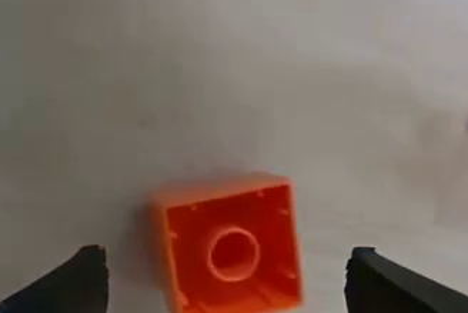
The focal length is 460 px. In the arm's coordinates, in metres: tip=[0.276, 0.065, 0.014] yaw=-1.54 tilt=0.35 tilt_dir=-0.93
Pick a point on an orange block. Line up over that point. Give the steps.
Orange block: pixel (229, 246)
Going straight down, the gripper lands at: (227, 265)
Offset right in the picture ≈ 0.001 m
Offset up in the picture ≈ 0.004 m
Picture right, in the arm's axes = (cos(yaw), sin(yaw)) = (cos(-1.54), sin(-1.54)) = (0.031, -1.000)
Picture up, in the arm's axes = (-sin(yaw), cos(yaw)) = (1.000, 0.031)
Move = offset right × picture right + offset up × picture up = 0.001 × (0.031, -1.000) + 0.004 × (1.000, 0.031) = (0.004, -0.001) m
New position = tip + move = (0.276, 0.065) + (0.004, -0.001) = (0.280, 0.064) m
Length of the move = √(0.004² + (-0.001)²) = 0.004 m
Lined up before the move (within 0.02 m)? 0.004 < 0.02, so yes
